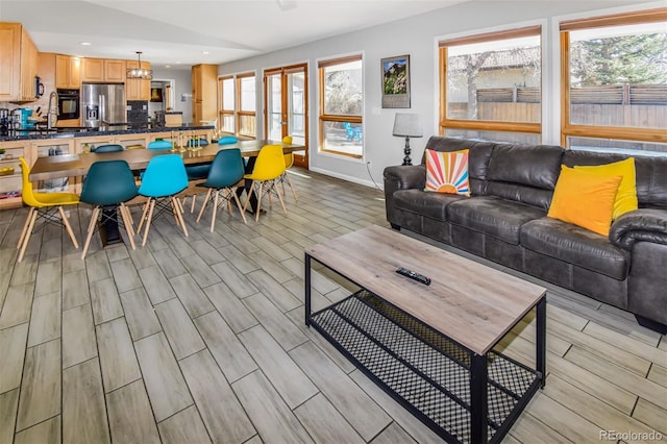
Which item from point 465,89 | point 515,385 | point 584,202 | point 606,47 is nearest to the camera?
point 515,385

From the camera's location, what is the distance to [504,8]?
4059 mm

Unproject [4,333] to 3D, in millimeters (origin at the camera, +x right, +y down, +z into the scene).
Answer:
(-1921, 648, 2225)

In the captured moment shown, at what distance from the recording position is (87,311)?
248 cm

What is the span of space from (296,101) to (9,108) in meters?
4.90

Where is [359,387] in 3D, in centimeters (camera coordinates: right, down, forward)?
(12, 79, 181)

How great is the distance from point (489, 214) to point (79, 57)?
28.6 ft

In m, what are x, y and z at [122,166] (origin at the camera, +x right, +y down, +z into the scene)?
(-1.85, -0.49, 3.34)

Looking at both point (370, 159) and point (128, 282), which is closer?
point (128, 282)

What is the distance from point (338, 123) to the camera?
685 cm

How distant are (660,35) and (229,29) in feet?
19.0

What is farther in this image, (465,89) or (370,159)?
(370,159)

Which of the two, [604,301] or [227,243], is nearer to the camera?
[604,301]

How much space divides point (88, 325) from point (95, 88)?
24.6 feet

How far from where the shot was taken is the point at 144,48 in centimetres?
711

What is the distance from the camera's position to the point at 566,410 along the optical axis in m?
1.65

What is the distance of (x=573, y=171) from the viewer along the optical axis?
2.90 meters

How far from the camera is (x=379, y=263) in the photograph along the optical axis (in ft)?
6.96

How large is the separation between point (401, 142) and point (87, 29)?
5.01m

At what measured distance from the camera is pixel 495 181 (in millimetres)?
3662

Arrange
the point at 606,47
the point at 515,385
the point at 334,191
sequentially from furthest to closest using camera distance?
the point at 334,191, the point at 606,47, the point at 515,385

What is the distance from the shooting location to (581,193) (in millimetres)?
2732

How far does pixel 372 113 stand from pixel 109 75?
20.1 ft
